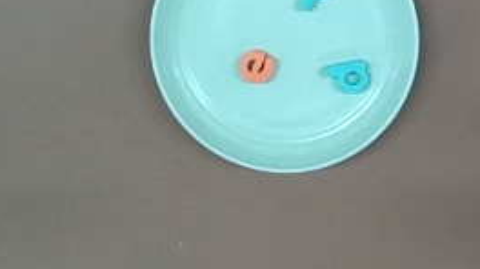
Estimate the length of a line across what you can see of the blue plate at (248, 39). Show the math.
Real size ≈ 19.9 cm
Edges: (150, 39), (419, 39)
Size in the image = 419 − 150 = 269 px
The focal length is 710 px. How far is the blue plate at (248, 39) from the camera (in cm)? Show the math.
Distance = focal length × real size / size in the image = 710 × 19.9 / 269 = 52.5 cm
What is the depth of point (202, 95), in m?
0.544
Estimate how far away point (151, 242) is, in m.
0.575
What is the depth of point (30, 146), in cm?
56.0
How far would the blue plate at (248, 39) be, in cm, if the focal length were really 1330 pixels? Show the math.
Distance = focal length × real size / size in the image = 1330 × 19.9 / 269 = 98.4 cm
